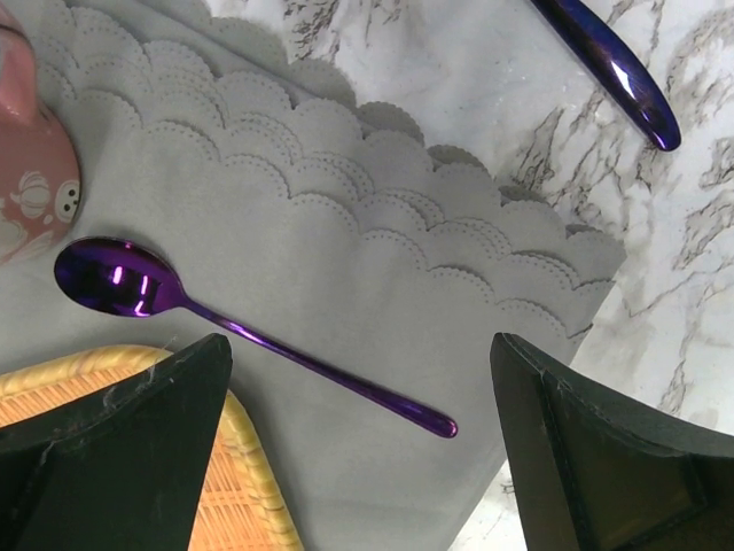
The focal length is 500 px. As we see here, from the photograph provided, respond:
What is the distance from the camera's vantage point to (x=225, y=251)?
0.24 metres

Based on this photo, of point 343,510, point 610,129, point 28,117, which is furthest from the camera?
point 343,510

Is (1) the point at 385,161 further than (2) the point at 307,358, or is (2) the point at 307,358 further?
(2) the point at 307,358

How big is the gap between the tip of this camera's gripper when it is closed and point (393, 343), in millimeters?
105

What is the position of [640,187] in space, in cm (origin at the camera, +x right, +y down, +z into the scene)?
(13.3, -4.3, 23.5)

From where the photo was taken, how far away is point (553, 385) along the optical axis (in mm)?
99

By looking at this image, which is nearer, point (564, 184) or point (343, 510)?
point (564, 184)

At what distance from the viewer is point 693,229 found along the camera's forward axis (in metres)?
0.24

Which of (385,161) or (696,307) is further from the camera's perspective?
(696,307)

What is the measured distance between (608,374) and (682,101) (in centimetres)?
14.0

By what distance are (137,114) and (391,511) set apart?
23.6cm

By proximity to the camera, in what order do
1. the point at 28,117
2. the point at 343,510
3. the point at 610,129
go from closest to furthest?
the point at 28,117 → the point at 610,129 → the point at 343,510

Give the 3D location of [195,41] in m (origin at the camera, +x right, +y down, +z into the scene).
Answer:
(-0.076, -0.103, 0.222)

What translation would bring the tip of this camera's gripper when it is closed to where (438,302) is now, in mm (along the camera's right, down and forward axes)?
(37, -7, 96)

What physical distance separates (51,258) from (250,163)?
11.3 cm

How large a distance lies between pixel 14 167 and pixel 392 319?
17.0 cm

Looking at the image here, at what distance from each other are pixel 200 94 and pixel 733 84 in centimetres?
24.4

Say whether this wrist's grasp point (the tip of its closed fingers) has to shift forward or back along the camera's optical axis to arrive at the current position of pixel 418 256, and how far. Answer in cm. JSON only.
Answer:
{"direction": "forward", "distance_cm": 9.1}

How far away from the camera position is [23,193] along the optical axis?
201 millimetres

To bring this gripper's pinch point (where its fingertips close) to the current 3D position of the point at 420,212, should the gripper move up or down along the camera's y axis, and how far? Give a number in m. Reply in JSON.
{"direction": "up", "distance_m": 0.050}

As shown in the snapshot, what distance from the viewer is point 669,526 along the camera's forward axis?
0.06m

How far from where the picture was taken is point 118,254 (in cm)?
23.0

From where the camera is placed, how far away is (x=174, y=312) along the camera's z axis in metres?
0.25

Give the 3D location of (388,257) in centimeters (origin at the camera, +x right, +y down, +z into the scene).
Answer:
(1.1, -0.9, 24.1)

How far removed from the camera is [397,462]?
0.26m

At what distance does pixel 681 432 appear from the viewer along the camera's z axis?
2.90 inches
